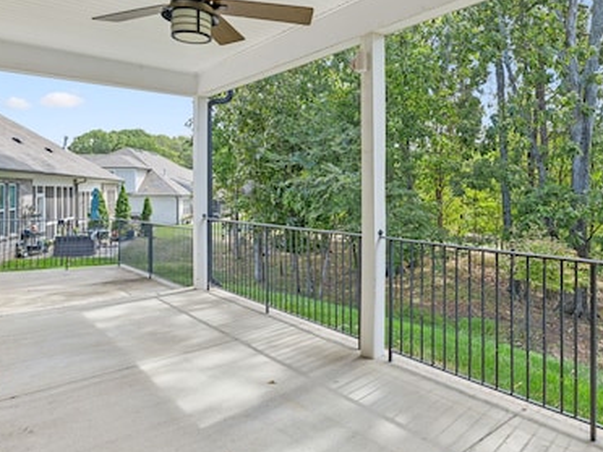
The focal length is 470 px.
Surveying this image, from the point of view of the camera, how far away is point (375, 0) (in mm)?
3160

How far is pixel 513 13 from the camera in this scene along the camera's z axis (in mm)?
6287

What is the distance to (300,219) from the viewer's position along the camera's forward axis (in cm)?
763

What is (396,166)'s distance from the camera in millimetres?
7151

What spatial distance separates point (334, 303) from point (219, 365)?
1373 millimetres

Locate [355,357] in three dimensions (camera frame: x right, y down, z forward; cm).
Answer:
(42, 94, 339)

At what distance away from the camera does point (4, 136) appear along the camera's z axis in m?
13.1

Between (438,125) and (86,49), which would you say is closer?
(86,49)

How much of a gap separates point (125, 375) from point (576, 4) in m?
7.39

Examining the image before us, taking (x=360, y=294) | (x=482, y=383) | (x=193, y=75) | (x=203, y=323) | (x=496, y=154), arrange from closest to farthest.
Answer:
(x=482, y=383) < (x=360, y=294) < (x=203, y=323) < (x=193, y=75) < (x=496, y=154)

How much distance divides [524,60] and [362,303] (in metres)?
4.89

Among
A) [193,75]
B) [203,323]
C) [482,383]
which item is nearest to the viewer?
[482,383]

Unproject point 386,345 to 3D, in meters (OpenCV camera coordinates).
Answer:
(0.69, 0.93, 3.62)

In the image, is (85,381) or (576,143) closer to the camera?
(85,381)

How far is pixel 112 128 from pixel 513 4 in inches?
1459

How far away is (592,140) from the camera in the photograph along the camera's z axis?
20.4ft

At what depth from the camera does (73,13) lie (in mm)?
3910

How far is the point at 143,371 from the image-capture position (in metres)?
3.35

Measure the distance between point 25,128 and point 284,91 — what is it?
1097 cm

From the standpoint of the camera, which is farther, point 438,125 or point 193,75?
point 438,125

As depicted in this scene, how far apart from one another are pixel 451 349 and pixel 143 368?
9.25 feet

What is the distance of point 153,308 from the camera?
5.04m

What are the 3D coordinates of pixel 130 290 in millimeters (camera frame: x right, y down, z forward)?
(-2101, 806, 6460)
